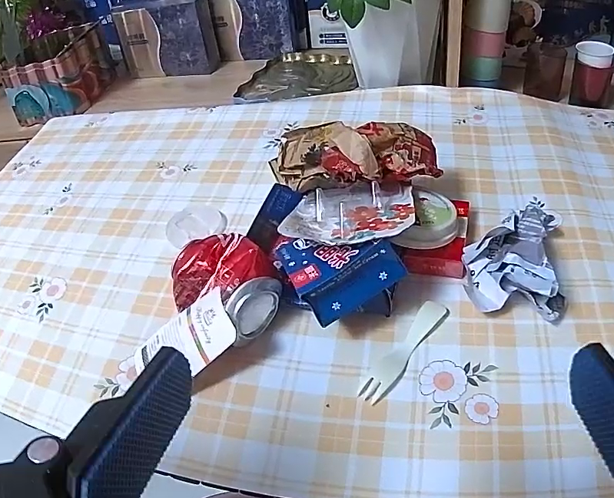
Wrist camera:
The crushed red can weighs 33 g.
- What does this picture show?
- It shows a heap of used packaging, including a crushed red can and crumpled wrappers, on a table with a checked floral cloth.
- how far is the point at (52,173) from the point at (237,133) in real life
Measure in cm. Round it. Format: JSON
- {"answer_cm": 31}
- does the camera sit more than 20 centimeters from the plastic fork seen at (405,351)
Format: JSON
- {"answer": true}
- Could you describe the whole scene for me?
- A table covered with a yellow and white checked, flowered cloth holds a pile of wrappers, small boxes, a crushed can and a pale fork. Behind it is a wooden surface with boxes, a metallic tray and a plant in a white pot. The dark jaws of a gripper reach in from the bottom corners.
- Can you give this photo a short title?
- Pile of litter on a checked tablecloth
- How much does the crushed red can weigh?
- The crushed red can weighs 33 g.
